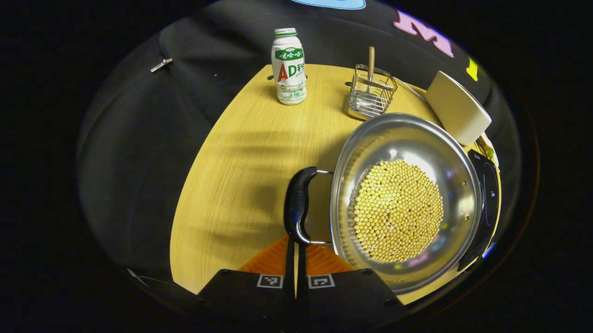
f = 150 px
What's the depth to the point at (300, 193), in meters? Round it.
0.13
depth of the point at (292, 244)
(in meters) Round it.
0.11
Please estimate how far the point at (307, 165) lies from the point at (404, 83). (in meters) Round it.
0.55
